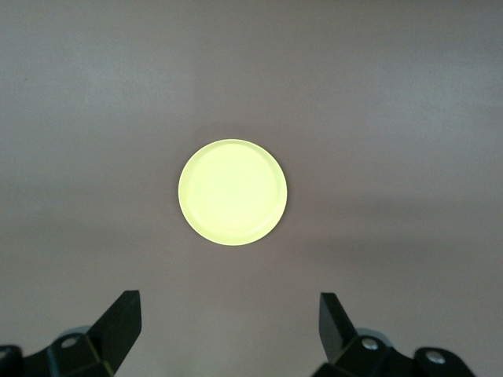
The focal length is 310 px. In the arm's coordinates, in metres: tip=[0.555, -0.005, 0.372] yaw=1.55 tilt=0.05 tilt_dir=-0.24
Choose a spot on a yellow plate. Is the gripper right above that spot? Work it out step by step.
Yellow plate: at (233, 182)
Where the gripper would land: (247, 189)
Gap right in the image ≈ -0.024 m
Gap up in the image ≈ 0.011 m
Image right, in the arm's axes = (cos(yaw), sin(yaw)) = (cos(1.55), sin(1.55)) = (0.021, 1.000)
Image up, in the arm's axes = (-sin(yaw), cos(yaw)) = (-1.000, 0.021)
Move = gap right * image right + gap up * image up = -0.024 * (0.021, 1.000) + 0.011 * (-1.000, 0.021) = (-0.012, -0.024) m
New position = tip + move = (0.555, -0.005) + (-0.012, -0.024) = (0.543, -0.029) m
Length of the move = sqrt((-0.012)^2 + (-0.024)^2) = 0.027 m
Lined up (within 0.02 m)? 0.027 >= 0.02, so no
